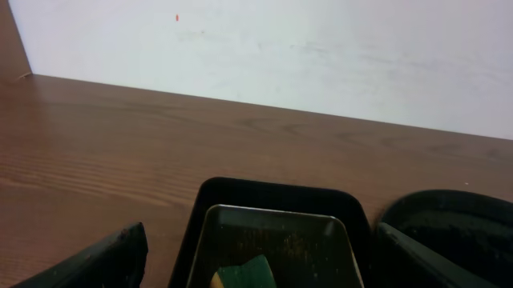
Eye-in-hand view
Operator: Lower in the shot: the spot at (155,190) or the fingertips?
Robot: In the shot, the fingertips appear lower than the spot at (155,190).
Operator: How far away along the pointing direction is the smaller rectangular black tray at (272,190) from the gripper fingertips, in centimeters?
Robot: In the pointing direction, the distance still to close between the jaws and the smaller rectangular black tray at (272,190) is 19.3 centimeters.
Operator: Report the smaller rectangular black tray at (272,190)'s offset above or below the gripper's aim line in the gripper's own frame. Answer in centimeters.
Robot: The up/down offset of the smaller rectangular black tray at (272,190) from the tool axis, in the gripper frame, is 12.0 centimeters down.
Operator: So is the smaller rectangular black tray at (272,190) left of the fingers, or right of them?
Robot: Horizontally, the smaller rectangular black tray at (272,190) is offset from the gripper to the right.
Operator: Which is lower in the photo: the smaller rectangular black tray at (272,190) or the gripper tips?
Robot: The gripper tips are lower in the photo.
